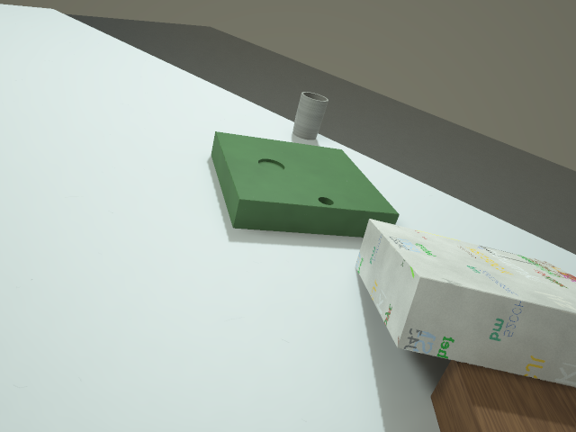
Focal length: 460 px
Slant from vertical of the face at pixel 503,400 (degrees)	90°
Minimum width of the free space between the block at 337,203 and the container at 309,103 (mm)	102 millimeters
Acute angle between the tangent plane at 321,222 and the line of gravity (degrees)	0°
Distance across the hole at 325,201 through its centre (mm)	16 millimeters
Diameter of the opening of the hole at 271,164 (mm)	29 millimeters
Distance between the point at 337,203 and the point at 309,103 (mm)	265 millimeters
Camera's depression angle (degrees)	28°
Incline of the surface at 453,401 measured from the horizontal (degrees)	90°
